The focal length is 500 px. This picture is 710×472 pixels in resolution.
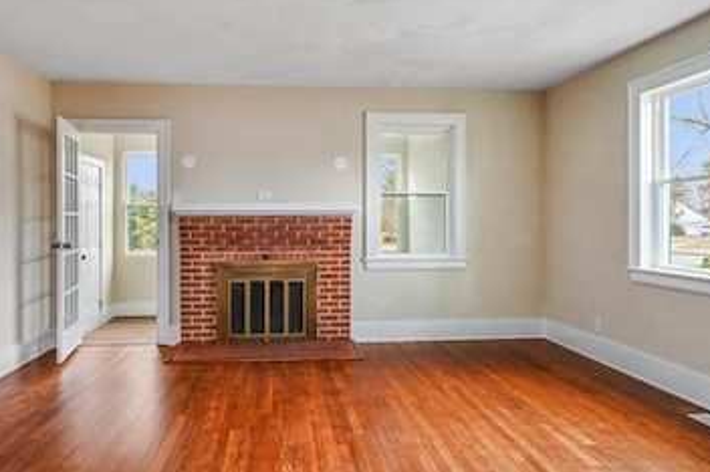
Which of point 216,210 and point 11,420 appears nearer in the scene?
point 11,420

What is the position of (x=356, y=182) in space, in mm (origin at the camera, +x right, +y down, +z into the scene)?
(-15, -522, 4881)

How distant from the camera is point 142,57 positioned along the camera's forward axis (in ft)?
12.2

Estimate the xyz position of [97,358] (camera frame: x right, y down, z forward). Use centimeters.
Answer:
(-221, 104, 416)

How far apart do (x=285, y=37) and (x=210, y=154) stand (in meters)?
1.63

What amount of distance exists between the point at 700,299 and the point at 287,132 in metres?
3.43

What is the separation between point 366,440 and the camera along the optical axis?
267 centimetres

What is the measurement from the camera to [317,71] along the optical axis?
4.20 metres

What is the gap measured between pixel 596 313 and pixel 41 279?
473 centimetres

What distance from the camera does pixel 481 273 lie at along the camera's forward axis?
508cm

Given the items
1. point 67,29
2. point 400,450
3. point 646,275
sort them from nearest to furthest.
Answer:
point 400,450, point 67,29, point 646,275

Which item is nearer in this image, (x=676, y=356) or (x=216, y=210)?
(x=676, y=356)

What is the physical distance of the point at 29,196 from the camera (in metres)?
3.99

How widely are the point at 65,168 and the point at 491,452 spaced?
386 centimetres

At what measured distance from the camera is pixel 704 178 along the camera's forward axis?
134 inches

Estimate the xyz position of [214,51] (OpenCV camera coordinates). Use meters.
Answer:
(-1.05, -1.37, 3.63)

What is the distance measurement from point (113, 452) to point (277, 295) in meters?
2.35

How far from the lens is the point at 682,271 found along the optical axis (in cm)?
355

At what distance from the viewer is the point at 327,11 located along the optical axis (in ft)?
9.74

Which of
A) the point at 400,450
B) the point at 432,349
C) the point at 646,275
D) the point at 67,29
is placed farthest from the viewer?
the point at 432,349

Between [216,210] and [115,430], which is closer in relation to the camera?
[115,430]

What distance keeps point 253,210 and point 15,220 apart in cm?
193

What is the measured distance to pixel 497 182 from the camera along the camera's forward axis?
5089mm
